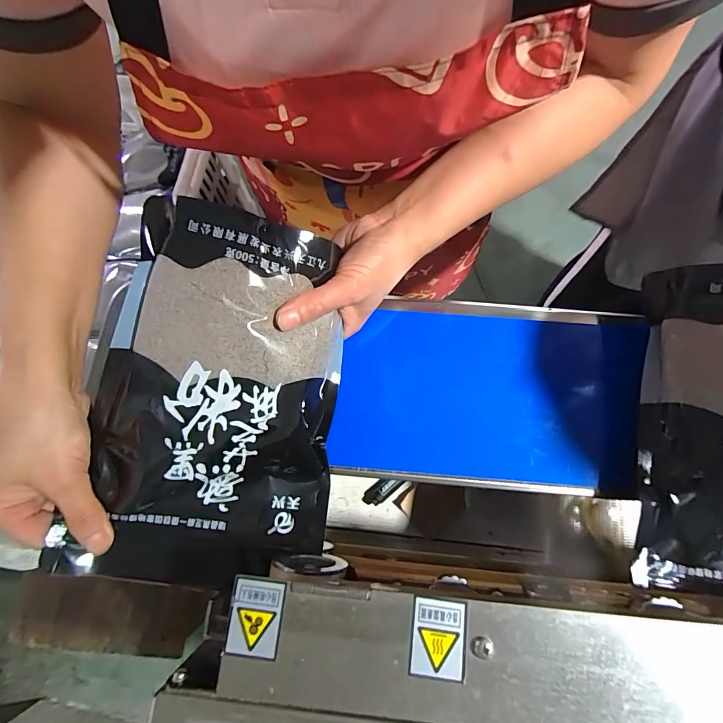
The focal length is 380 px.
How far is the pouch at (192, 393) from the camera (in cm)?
26.1
